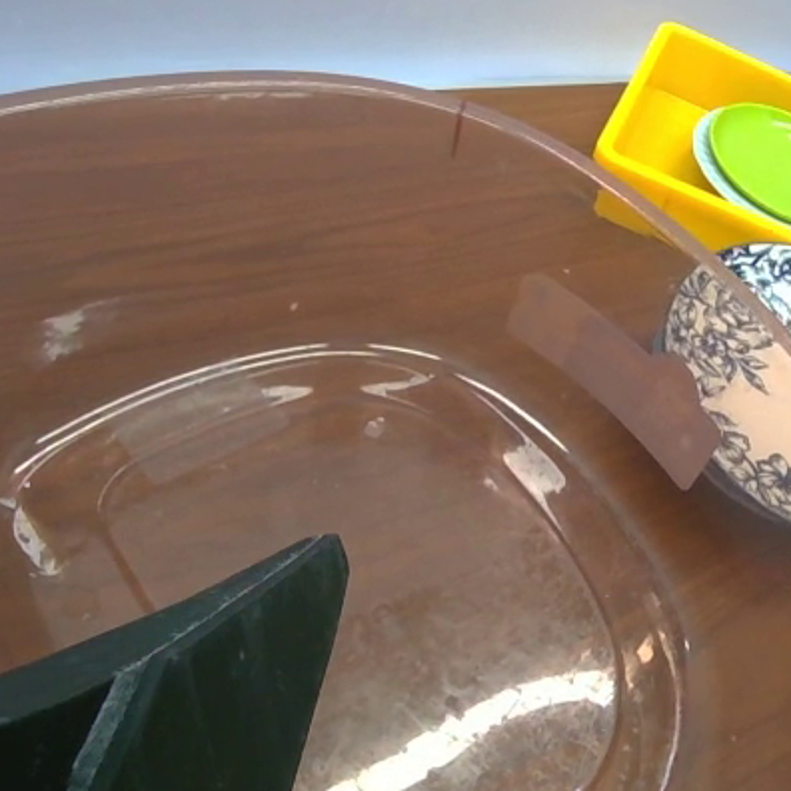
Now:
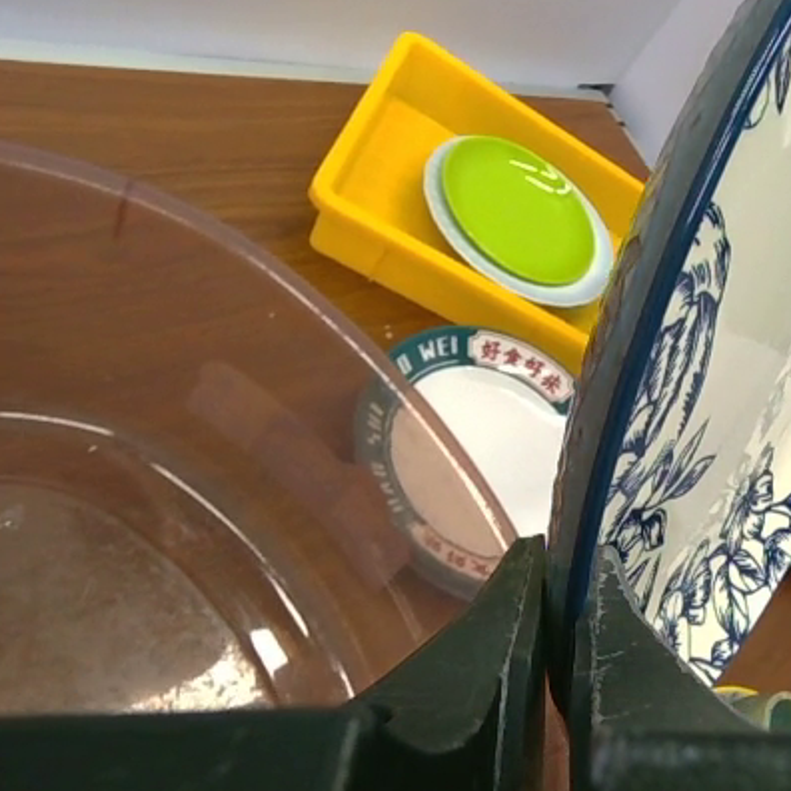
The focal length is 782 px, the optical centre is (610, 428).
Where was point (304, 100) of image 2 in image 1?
[574, 100]
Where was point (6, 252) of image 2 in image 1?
[373, 183]
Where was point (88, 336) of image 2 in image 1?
[430, 265]
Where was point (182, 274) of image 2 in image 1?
[506, 185]
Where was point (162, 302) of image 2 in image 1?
[489, 218]
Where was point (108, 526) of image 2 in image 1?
[448, 438]
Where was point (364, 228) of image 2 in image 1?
[646, 181]
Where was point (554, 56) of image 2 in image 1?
out of view
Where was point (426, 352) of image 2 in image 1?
hidden
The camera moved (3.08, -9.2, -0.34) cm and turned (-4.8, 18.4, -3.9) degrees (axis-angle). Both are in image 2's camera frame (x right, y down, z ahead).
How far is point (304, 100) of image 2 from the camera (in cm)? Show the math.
Match in image 1: (574, 100)
Lens distortion: small
Corrected for the turn = (574, 100) rotated by (4.8, -18.4, 3.9) degrees = (330, -17)
Shift in y = -17 - 100 = -117 px
Pixels from centre = -17 - 428 = -445 px
Depth = (focal length * move down - pixels from centre * move ahead) / shift = (782 * (-9.2) - (-445) * (-0.34)) / (-117) = (-7194.4 - 151.3) / (-117) = -7345.7 / (-117) = 62.8 cm
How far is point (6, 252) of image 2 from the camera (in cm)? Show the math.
Match in image 1: (373, 183)
Lens distortion: too large to triangulate
Depth ~ 33.1 cm
